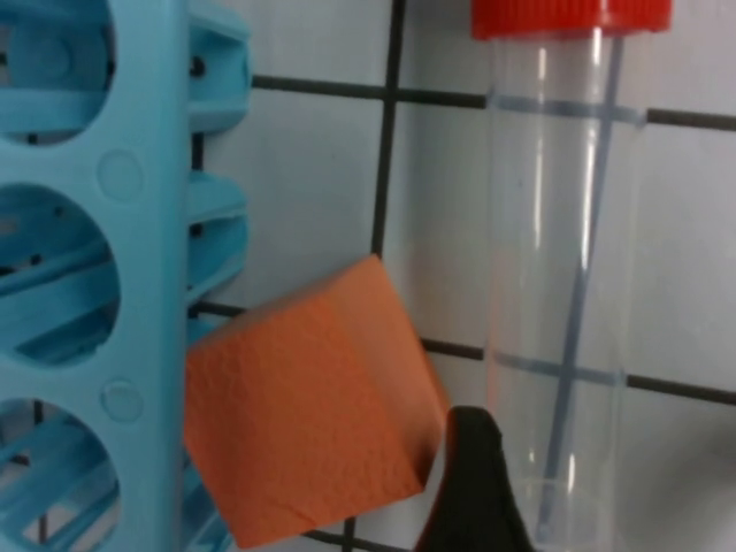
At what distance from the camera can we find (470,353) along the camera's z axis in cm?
13.5

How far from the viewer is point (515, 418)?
0.390 ft

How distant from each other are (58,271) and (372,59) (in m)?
0.067

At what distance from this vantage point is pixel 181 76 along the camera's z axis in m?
0.086

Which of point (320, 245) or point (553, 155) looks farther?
point (320, 245)

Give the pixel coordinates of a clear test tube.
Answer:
(552, 289)

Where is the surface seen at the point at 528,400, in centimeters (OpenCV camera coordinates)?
(2.7, 2.0, 11.8)

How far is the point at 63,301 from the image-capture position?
11.8 cm

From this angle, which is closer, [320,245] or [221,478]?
[221,478]

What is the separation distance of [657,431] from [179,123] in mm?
99

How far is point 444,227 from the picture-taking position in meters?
0.131

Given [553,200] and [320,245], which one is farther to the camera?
[320,245]

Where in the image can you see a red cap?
[572, 15]

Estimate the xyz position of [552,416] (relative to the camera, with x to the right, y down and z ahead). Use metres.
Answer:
(0.031, 0.022, 0.118)

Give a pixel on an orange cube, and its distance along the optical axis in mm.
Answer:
(312,415), 107 mm

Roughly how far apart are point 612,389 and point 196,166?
89 millimetres

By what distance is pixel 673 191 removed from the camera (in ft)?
0.395

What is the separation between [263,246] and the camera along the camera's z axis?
14.1 centimetres

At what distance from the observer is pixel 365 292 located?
118 millimetres

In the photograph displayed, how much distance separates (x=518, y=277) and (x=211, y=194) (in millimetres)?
55
